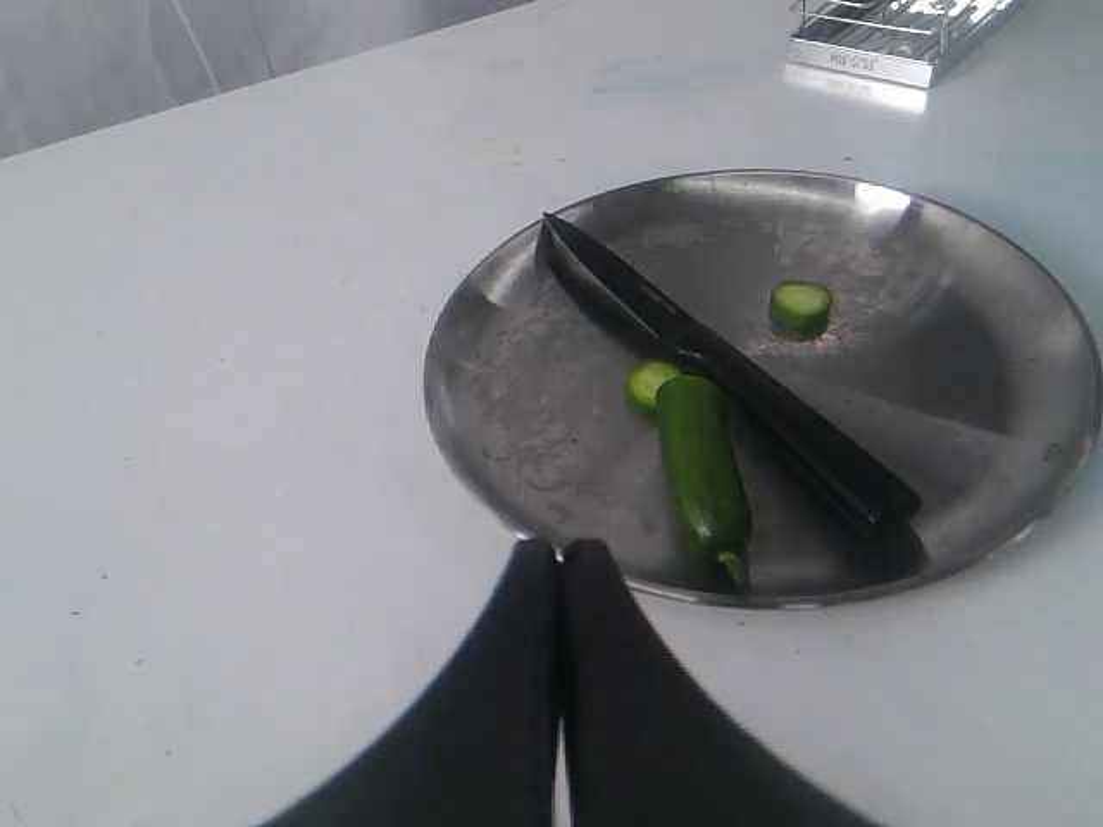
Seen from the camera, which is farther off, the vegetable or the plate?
The plate.
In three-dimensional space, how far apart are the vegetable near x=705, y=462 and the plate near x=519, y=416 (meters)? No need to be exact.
0.08 meters.
